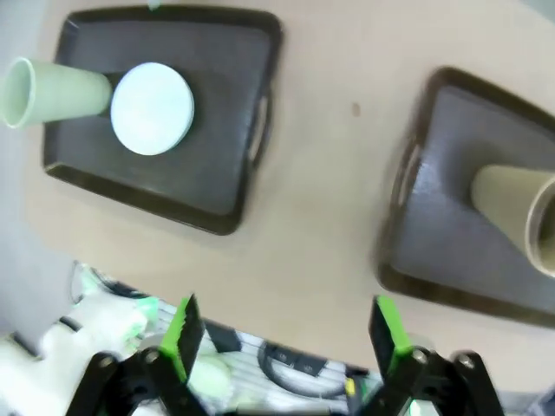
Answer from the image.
Could you estimate how far the brown tumbler @ <521, 212> is from the camera?
approx. 204 mm
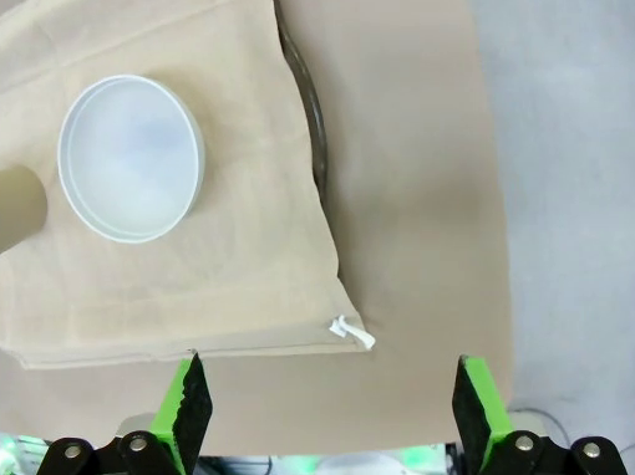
Could you estimate how far the white bowl @ <130, 157> is from the camera?
approx. 325 mm
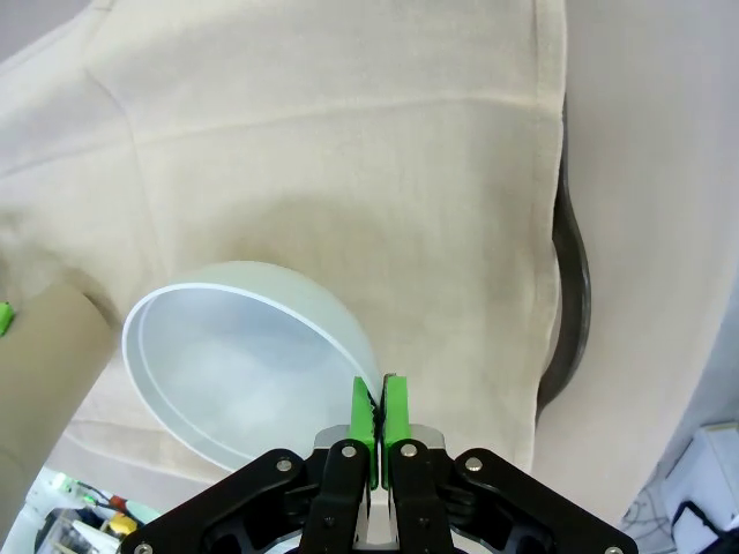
Could you estimate how far the white bowl @ <232, 369> is from the camera?
approx. 184 mm
